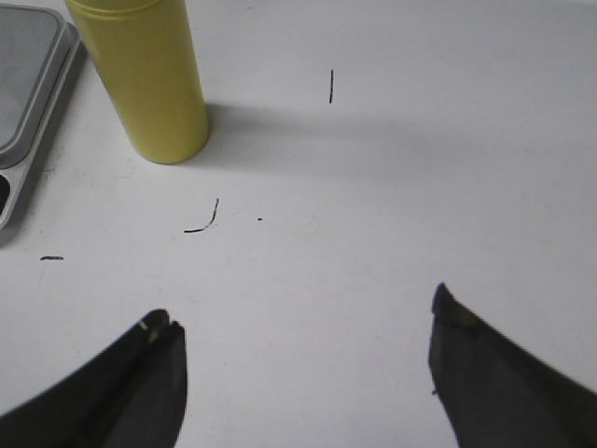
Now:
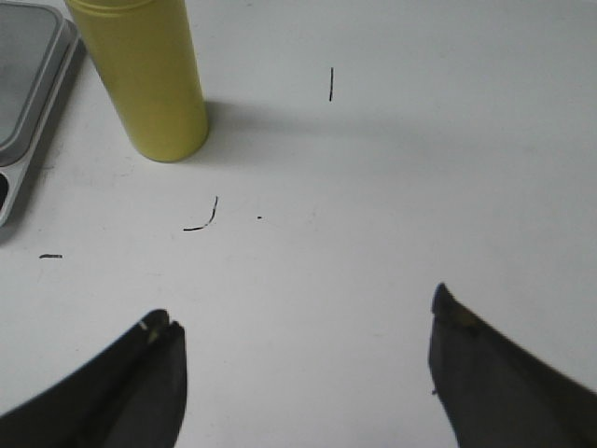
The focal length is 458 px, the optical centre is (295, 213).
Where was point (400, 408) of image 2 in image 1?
[400, 409]
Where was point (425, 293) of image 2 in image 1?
[426, 294]
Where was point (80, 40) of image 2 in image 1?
[81, 43]
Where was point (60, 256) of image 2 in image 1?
[61, 258]
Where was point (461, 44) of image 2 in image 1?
[461, 46]
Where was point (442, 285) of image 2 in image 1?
[442, 285]
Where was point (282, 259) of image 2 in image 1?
[282, 260]
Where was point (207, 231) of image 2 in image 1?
[208, 233]
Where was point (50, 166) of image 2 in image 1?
[52, 168]
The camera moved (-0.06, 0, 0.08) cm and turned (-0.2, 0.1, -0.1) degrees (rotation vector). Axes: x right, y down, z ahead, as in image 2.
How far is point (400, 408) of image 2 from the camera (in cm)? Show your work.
Same point in image 1: (400, 409)
Lens distortion: small
Corrected for the turn = (400, 409) rotated by (0.2, -0.1, 0.1) degrees = (399, 407)
Disparity in x = 399 - 400 = -1 px, too small to triangulate
Depth by eye: about 29.3 cm
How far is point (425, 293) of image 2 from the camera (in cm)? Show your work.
Same point in image 1: (426, 294)
Lens distortion: small
Corrected for the turn = (426, 294) rotated by (0.2, -0.1, 0.1) degrees = (425, 293)
Disparity in x = 425 - 425 = 0 px, too small to triangulate
Depth by eye: about 32.7 cm
